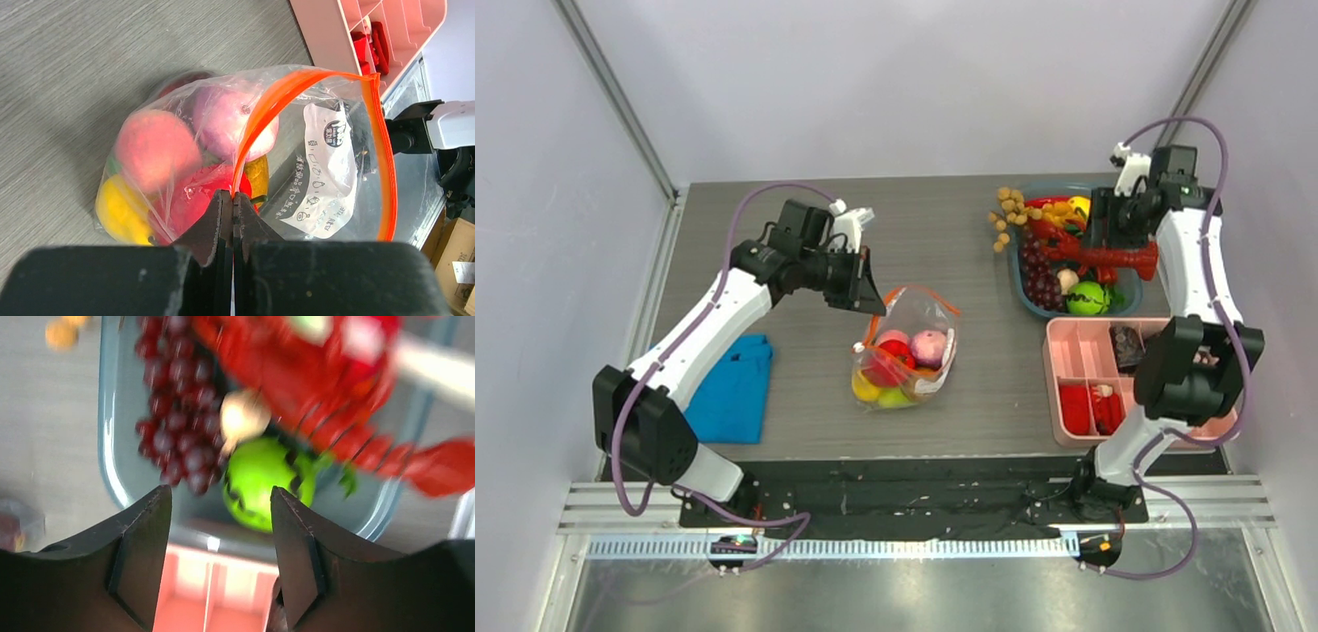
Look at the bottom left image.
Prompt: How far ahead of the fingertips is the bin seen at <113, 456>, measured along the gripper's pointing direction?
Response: About 92 mm.

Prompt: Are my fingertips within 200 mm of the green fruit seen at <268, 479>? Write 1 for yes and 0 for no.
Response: 1

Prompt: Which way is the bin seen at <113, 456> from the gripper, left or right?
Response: Left.

